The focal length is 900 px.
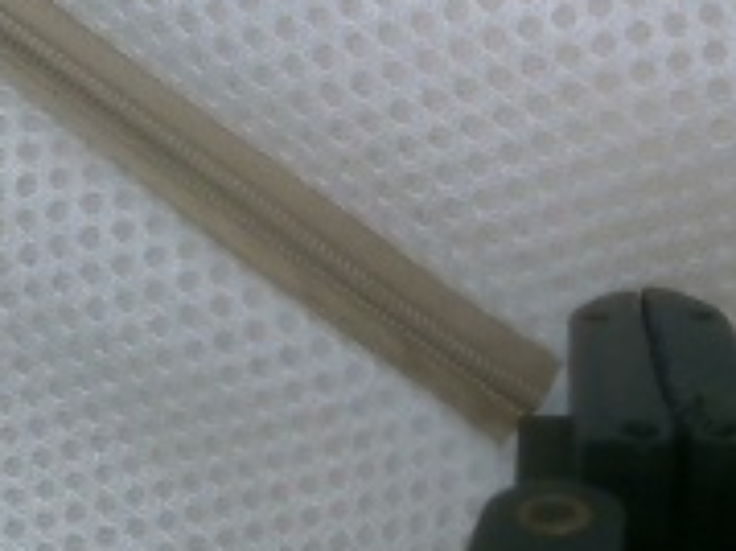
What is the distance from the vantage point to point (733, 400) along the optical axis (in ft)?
0.224

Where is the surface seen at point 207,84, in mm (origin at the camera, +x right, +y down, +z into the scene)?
(-18, -22, 110)

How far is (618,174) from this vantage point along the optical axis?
9.2 centimetres

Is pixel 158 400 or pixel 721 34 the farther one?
pixel 158 400

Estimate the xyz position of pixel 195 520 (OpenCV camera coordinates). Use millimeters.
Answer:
(-19, 28, 106)

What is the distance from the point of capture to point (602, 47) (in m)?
0.092

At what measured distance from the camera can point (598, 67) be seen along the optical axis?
0.303 feet

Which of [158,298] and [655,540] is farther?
[158,298]

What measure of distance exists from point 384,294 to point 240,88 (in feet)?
0.096

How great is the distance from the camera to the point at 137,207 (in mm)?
110

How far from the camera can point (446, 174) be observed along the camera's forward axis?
9.9 centimetres

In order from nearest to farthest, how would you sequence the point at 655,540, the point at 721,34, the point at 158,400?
the point at 655,540 < the point at 721,34 < the point at 158,400

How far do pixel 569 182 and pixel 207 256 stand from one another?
4.2 centimetres

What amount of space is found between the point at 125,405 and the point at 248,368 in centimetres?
1.6

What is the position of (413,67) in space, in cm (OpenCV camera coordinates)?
(0.5, -2.3, 10.0)

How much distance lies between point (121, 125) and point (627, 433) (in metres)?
0.073

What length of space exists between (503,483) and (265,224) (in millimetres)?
40

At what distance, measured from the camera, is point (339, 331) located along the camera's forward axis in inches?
4.00

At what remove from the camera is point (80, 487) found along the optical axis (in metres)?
0.112

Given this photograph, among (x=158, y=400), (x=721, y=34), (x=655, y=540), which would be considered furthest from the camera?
(x=158, y=400)

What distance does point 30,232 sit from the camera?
0.113m

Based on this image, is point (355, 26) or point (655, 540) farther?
point (355, 26)
